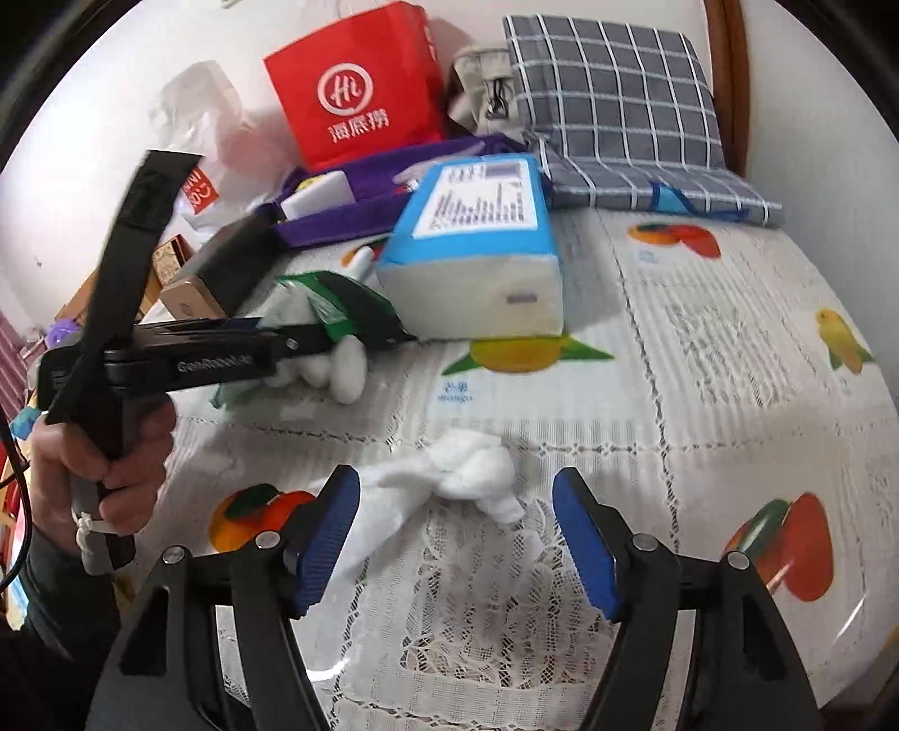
true width of the white tissue ball at x=348, y=359	1.9 cm.
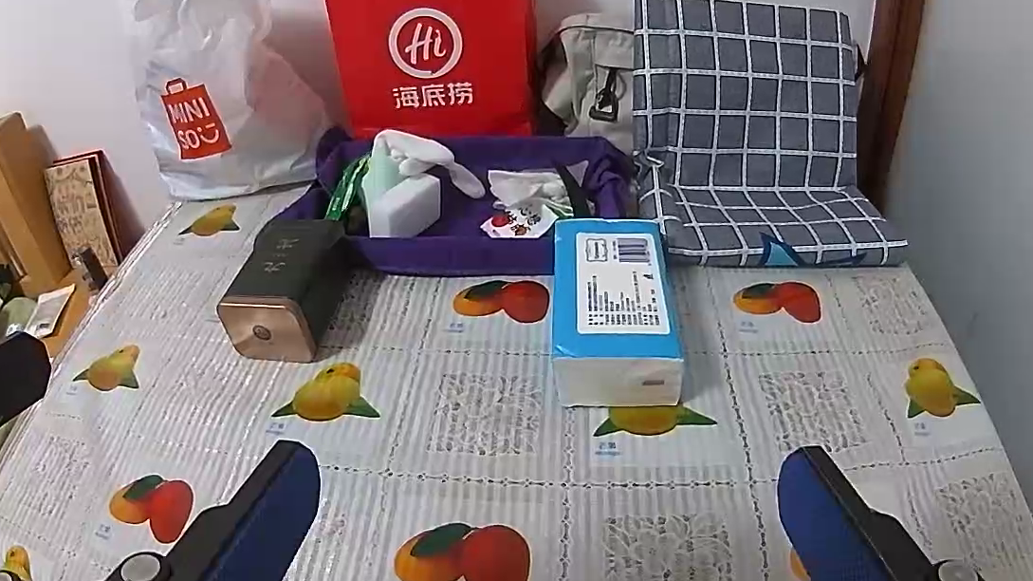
true width of the blue-and-white box	8.6 cm.
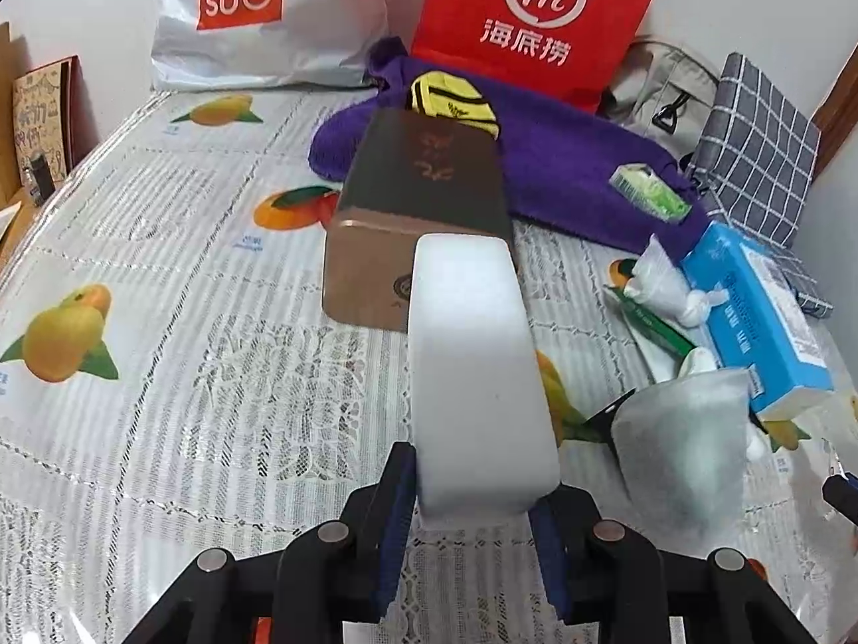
true width of the white foam sponge block	3.3 cm.
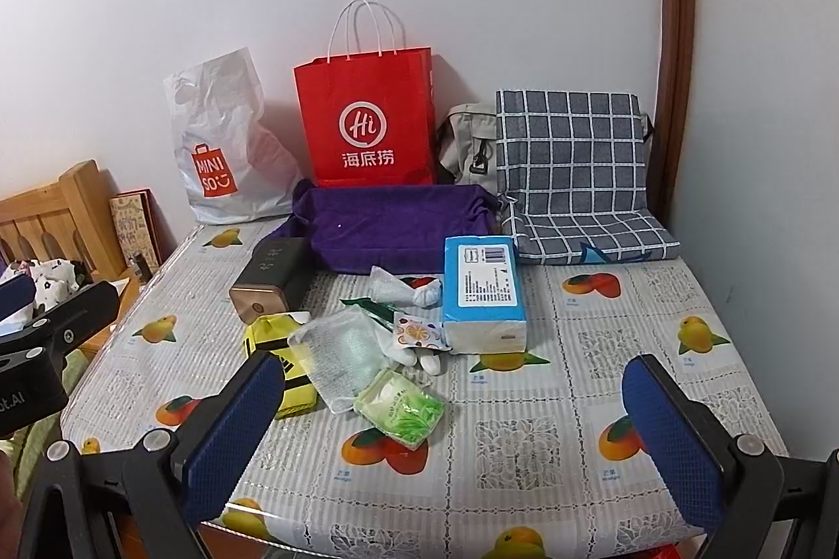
true width of the blue tissue pack	8.7 cm.
